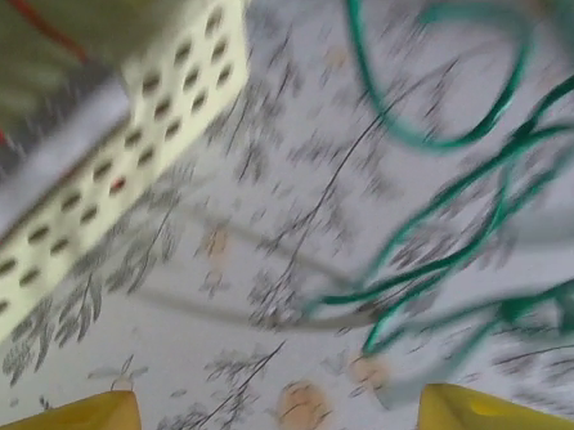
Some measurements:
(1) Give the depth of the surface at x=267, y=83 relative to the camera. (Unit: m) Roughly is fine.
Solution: 0.22 m
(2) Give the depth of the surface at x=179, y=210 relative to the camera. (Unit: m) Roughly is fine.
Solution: 0.20 m
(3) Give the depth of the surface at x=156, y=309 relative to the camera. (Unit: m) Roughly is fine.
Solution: 0.19 m
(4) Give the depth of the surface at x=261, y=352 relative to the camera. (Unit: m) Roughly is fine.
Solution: 0.18 m
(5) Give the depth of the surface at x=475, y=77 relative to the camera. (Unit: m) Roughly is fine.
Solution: 0.21 m
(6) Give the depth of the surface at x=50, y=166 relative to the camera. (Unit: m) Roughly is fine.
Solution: 0.12 m
